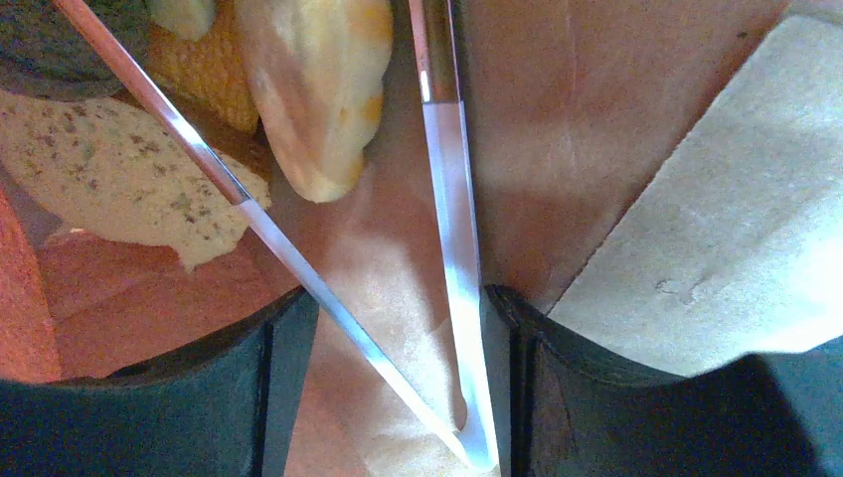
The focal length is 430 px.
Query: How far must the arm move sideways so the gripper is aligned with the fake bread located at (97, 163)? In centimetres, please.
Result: Left 13.0 cm
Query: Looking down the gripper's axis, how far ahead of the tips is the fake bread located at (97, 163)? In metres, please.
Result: 0.063 m
